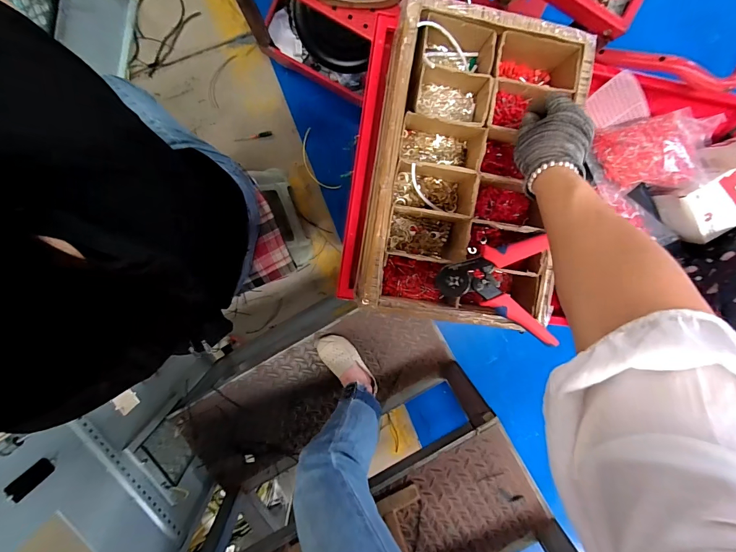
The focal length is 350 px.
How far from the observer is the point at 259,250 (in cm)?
91.0

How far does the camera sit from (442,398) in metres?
1.556

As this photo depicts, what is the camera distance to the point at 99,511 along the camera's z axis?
76.4cm

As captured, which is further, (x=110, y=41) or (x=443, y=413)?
(x=443, y=413)

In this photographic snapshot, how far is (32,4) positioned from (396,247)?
1166 millimetres

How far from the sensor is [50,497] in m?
0.696

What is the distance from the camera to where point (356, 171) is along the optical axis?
527 millimetres

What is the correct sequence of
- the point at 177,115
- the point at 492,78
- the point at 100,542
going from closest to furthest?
the point at 492,78
the point at 100,542
the point at 177,115

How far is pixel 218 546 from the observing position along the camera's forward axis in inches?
33.78

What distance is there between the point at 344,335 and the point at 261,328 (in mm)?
547

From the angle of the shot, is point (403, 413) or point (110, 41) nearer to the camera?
point (110, 41)

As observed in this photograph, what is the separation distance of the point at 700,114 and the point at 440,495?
2.900 ft

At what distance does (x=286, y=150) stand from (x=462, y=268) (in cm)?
110.3

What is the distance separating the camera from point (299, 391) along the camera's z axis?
1.022m

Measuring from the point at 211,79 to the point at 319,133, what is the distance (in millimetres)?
439

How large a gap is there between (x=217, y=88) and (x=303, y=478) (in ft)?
4.374

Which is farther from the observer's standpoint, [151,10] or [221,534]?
[151,10]

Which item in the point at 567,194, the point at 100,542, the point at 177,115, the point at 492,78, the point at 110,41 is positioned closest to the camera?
the point at 567,194

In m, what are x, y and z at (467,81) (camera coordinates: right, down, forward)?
(0.135, -0.265, 0.467)

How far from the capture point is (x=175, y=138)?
0.771 metres

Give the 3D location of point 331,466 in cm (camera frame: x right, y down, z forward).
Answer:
(-5.9, 30.8, 57.5)

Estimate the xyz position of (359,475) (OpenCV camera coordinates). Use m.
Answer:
(-0.014, 0.333, 0.592)

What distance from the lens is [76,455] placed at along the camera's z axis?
766 millimetres
